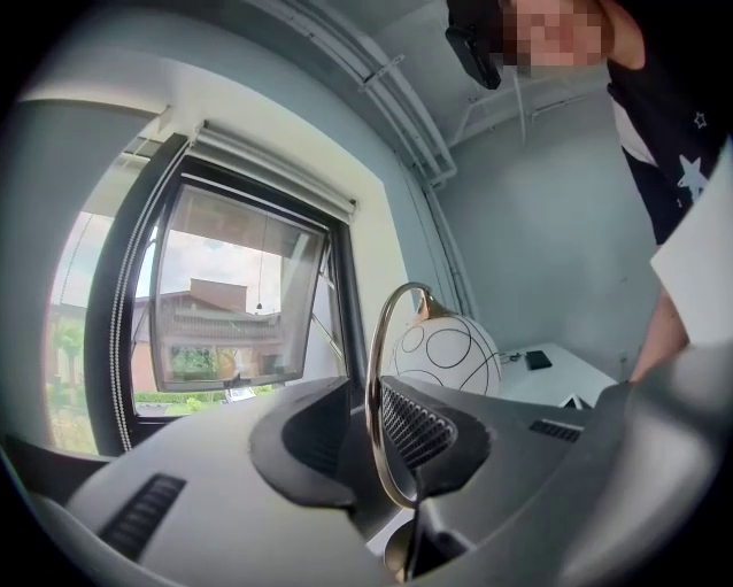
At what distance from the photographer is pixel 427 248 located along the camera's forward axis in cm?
97.8

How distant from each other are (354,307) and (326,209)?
41.4 centimetres

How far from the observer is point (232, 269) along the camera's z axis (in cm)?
54.5

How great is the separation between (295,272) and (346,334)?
1.186 ft

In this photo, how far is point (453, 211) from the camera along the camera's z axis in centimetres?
168.2

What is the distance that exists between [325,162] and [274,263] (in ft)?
1.48

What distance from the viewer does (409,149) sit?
1308 mm

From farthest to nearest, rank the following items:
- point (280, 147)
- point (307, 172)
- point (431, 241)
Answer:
point (431, 241)
point (307, 172)
point (280, 147)

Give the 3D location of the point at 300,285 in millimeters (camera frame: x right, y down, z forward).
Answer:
(-303, -37, 767)

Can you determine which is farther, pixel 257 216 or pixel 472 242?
pixel 472 242

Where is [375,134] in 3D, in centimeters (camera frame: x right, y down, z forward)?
(6.7, -121.1, 105.1)

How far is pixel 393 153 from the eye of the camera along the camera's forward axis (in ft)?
4.19

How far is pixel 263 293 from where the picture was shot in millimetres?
645

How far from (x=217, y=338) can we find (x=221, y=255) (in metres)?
0.30

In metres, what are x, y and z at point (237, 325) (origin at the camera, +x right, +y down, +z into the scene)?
(-0.496, 0.124, 0.573)

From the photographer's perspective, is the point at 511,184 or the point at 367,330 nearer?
the point at 367,330

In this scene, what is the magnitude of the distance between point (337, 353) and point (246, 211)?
655mm

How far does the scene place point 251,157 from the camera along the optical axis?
40.5cm

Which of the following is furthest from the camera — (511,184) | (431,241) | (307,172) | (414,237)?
(511,184)

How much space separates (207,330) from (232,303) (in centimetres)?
13.5

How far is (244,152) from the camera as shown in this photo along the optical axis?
0.38m

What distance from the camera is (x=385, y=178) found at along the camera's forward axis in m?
0.74

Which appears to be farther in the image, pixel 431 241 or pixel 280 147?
pixel 431 241
